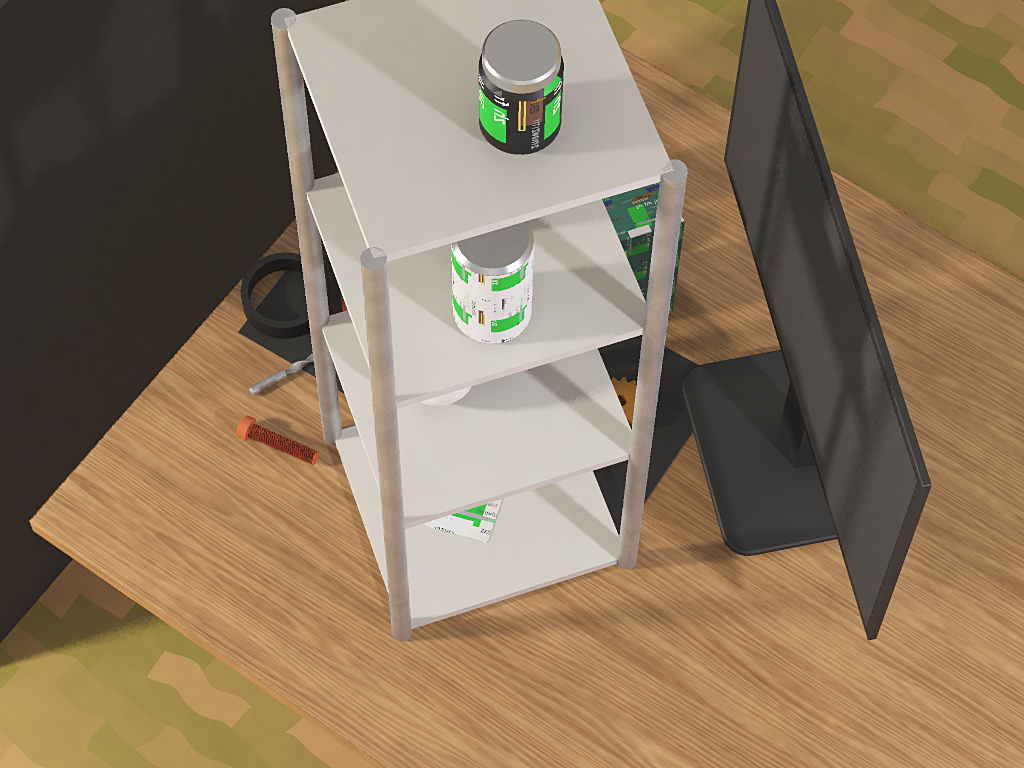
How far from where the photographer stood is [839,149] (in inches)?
147.28

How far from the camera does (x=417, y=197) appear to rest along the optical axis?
6.271 ft

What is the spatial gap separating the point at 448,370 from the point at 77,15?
75.8 cm

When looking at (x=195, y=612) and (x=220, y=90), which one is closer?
(x=195, y=612)

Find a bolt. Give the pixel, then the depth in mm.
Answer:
(275, 440), 2613 mm

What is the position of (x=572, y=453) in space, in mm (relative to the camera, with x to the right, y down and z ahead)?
(56, 64, 2349)

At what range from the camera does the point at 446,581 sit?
2.549 m

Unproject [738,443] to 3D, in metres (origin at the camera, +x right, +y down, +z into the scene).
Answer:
(0.233, 0.061, 2.624)

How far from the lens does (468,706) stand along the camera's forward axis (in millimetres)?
2500

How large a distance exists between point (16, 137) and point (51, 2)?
0.164 meters

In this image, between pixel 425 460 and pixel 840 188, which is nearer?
pixel 425 460

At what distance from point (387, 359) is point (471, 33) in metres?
0.263

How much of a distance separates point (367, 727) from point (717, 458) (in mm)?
455

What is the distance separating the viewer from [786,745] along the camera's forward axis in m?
2.484

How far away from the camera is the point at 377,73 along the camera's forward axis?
196.3cm

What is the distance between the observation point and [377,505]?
258.7 cm

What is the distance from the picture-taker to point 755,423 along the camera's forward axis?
8.645ft

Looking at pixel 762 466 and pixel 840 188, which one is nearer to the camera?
pixel 762 466
